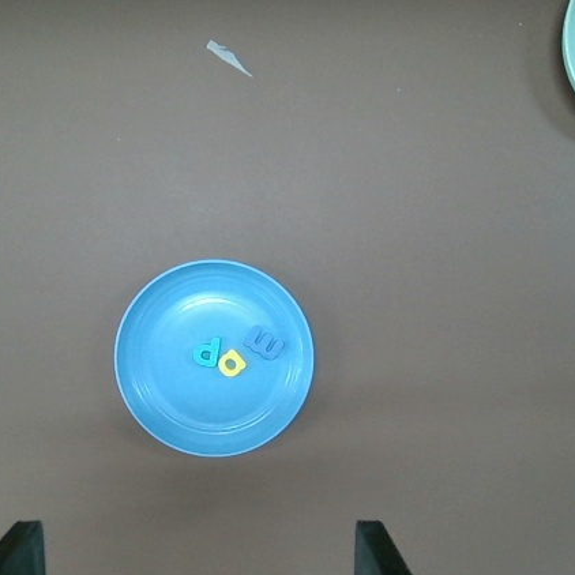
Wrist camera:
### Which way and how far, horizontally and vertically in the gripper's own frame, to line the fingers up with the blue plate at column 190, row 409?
36 millimeters to the left / 50 millimeters down

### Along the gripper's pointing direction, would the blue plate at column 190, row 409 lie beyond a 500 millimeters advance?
no

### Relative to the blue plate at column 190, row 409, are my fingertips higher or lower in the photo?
lower

